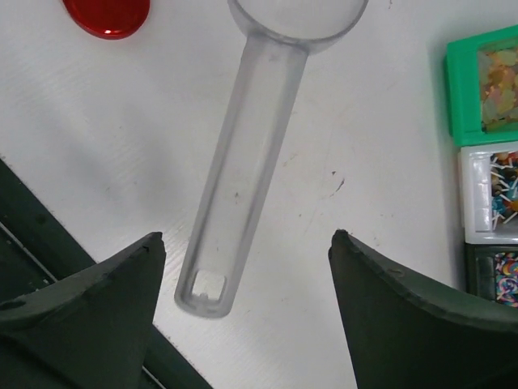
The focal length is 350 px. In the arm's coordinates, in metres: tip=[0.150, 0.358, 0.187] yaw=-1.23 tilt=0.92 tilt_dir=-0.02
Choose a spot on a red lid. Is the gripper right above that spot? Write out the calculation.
Red lid: pixel (109, 18)
Where the gripper would land: (167, 211)
Error right in the image ≈ -0.045 m
Error up in the image ≈ 0.153 m
Image right, in the arm's axes = (cos(yaw), sin(yaw)) = (cos(-1.23), sin(-1.23)) = (0.334, -0.942)
Image up, in the arm's axes = (-sin(yaw), cos(yaw)) = (0.942, 0.334)
Move = error right × image right + error up × image up = -0.045 × (0.334, -0.942) + 0.153 × (0.942, 0.334) = (0.129, 0.093) m
Goal = tip + move = (0.150, 0.358) + (0.129, 0.093) = (0.279, 0.451) m
Length of the move = √(0.129² + 0.093²) = 0.159 m
Lined up (within 0.02 m)? 0.159 ≥ 0.02, so no
